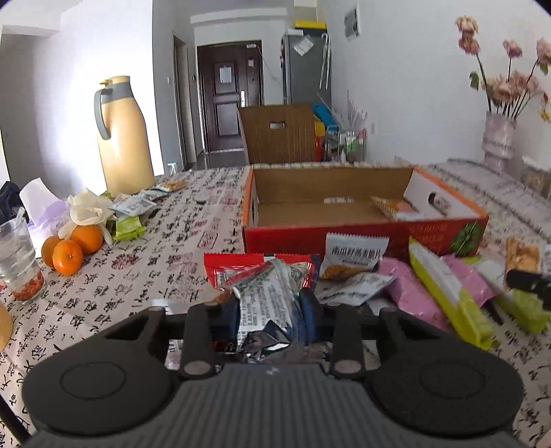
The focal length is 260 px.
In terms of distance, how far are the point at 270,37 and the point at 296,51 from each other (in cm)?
184.4

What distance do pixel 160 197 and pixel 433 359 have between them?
594mm

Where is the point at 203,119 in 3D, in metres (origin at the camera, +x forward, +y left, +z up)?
(4.384, 1.310, 2.062)

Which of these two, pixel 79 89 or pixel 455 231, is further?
pixel 79 89

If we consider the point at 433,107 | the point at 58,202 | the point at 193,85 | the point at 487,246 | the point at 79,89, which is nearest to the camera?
the point at 487,246

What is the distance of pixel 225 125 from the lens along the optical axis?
4.511m

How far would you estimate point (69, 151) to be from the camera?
2335mm

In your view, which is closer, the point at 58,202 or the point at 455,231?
the point at 455,231

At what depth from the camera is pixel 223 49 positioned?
3.840 m

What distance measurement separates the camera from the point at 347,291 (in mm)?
218

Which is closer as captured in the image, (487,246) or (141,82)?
(487,246)

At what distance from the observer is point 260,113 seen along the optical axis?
1.180m

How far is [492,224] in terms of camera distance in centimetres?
38.5

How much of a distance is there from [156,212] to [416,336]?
495mm

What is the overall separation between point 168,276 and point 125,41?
300.5 centimetres

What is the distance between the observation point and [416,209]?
0.443m

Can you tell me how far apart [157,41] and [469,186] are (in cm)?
311.7

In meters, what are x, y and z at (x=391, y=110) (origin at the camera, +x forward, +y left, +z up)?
(1.539, -0.833, 0.843)

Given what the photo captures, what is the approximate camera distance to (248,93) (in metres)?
4.306

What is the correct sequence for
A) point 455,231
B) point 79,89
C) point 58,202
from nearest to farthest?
1. point 455,231
2. point 58,202
3. point 79,89

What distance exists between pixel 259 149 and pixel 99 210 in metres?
0.943

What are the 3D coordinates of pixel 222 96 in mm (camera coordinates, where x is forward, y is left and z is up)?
(4283, 954, 2486)

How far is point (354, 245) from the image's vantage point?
0.235m
